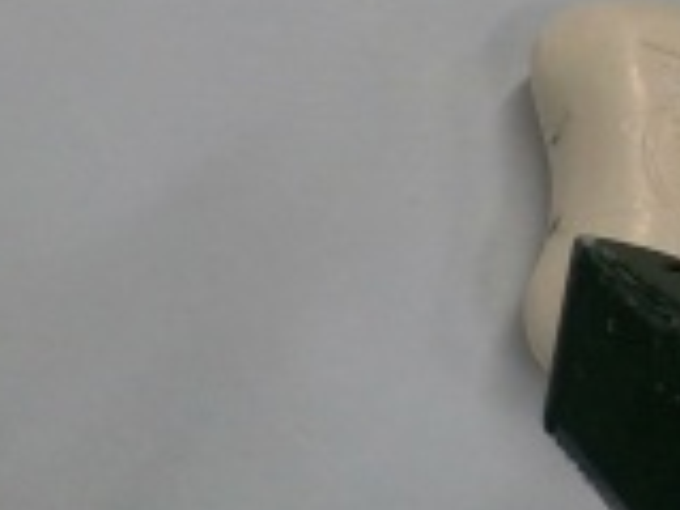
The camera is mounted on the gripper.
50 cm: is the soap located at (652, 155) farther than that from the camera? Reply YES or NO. NO.
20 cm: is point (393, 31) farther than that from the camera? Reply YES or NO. YES.
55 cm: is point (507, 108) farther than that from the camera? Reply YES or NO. NO.
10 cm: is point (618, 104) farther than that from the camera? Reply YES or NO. YES.
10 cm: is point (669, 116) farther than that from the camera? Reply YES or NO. YES.
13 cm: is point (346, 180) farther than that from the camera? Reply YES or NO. YES.
